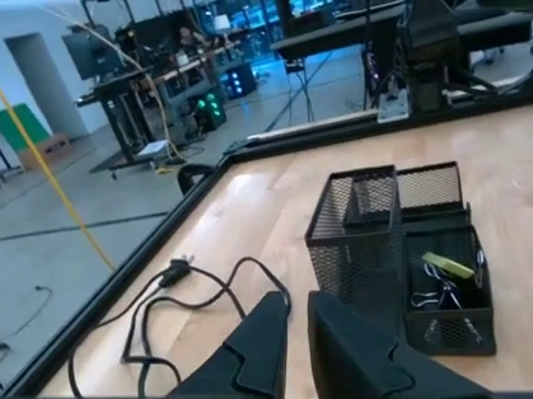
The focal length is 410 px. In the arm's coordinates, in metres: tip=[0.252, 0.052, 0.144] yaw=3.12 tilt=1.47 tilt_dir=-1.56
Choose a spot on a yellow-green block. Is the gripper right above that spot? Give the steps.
Yellow-green block: pixel (449, 266)
Spot straight below the gripper: below the picture
Offset right in the picture ≈ 0.099 m
Offset up in the picture ≈ 0.160 m
Picture right, in the arm's axes = (cos(yaw), sin(yaw)) = (cos(3.12), sin(3.12)) = (-1.000, 0.022)
Picture up, in the arm's axes = (-sin(yaw), cos(yaw)) = (-0.022, -1.000)
Move = offset right × picture right + offset up × picture up = 0.099 × (-1.000, 0.022) + 0.160 × (-0.022, -1.000) = (-0.103, -0.158) m
Goal = tip + move = (0.252, 0.052) + (-0.103, -0.158) = (0.149, -0.106) m
Distance to move = √((-0.103)² + (-0.158)²) = 0.189 m
Lined up (within 0.02 m)? 0.189 ≥ 0.02, so no
